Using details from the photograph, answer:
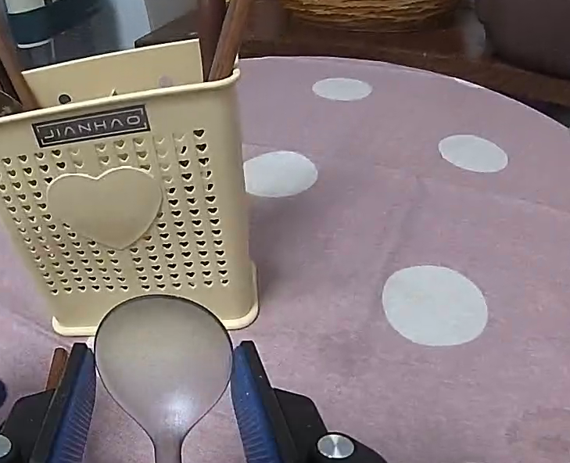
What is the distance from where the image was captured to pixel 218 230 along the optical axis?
24.1 cm

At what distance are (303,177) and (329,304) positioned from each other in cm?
14.4

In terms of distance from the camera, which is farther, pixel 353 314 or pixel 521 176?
pixel 521 176

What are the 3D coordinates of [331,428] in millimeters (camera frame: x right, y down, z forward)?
(28, 98, 231)

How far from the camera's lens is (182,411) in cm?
13.0

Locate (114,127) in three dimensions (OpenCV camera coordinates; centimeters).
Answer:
(-7.2, -4.5, 19.3)

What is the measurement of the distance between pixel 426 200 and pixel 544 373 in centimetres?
17.3

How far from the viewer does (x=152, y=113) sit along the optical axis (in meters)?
0.19

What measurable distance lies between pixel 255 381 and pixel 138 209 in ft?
0.47

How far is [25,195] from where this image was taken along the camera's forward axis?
0.699 ft

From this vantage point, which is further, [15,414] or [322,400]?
[322,400]

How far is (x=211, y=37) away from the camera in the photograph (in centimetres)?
22.7

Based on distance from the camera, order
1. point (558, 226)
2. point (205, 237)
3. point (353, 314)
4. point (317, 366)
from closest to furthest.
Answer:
point (205, 237)
point (317, 366)
point (353, 314)
point (558, 226)

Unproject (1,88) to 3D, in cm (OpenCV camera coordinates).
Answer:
(-15.4, -8.2, 22.6)

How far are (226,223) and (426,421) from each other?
147 mm

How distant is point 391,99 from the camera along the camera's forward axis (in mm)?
527

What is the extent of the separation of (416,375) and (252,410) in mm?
183

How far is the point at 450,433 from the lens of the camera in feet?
0.74

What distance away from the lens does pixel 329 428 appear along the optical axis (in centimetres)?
23.1

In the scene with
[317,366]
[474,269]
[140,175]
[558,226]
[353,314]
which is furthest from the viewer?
[558,226]

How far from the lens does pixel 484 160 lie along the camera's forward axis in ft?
1.39

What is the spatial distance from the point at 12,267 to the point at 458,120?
1.482ft

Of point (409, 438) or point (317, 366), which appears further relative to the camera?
point (317, 366)
